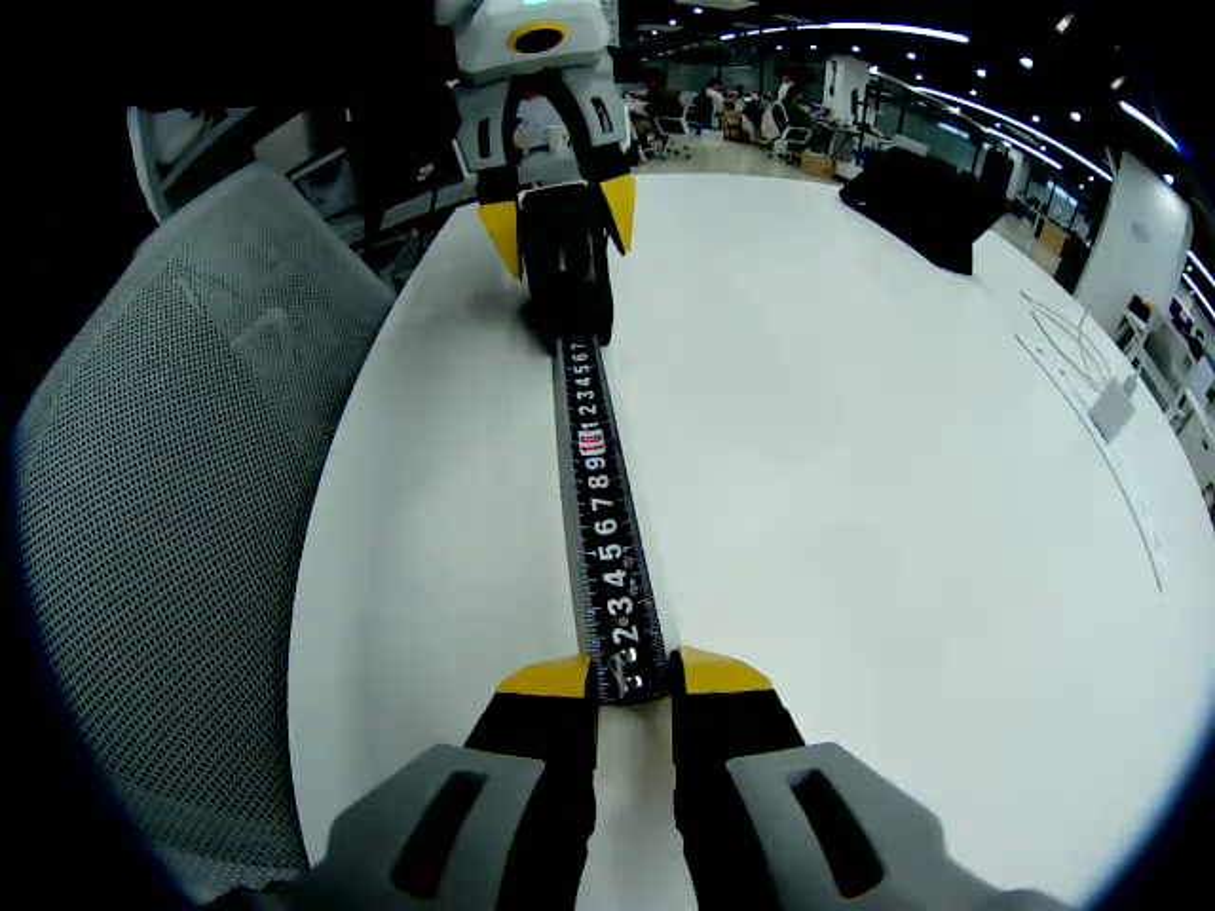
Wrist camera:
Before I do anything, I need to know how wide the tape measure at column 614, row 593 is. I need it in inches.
Looks like 1.0 in.
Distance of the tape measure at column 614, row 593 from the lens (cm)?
Depth: 13.2 cm.
